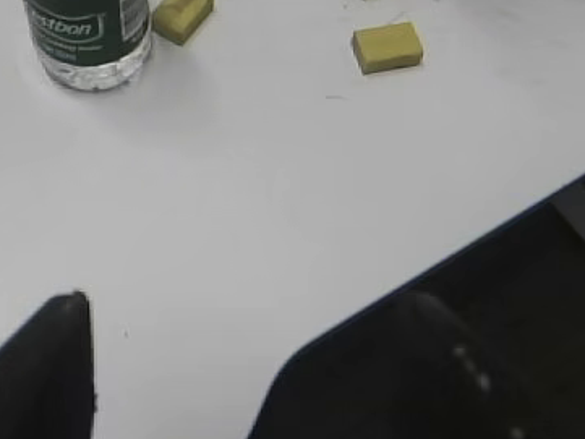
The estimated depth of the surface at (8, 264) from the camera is 346mm.
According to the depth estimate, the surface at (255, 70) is 405mm from the camera.
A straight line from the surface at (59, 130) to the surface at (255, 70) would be 104mm long.
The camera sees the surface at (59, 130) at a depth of 377mm.
